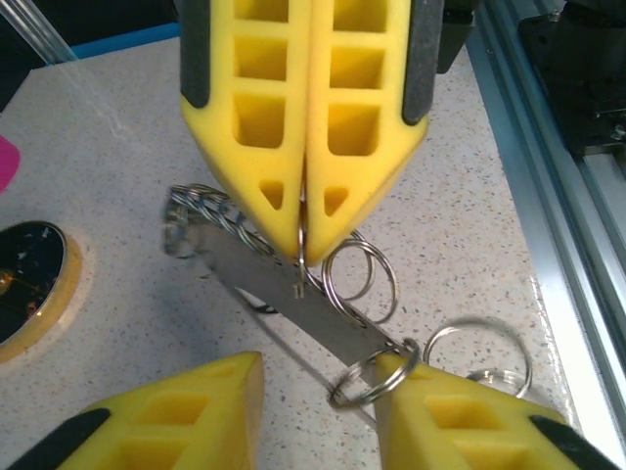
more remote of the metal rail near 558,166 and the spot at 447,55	The metal rail near 558,166.
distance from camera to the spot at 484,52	42.5 cm.
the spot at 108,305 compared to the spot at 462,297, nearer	The spot at 462,297.
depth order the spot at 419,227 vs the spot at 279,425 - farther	The spot at 419,227.
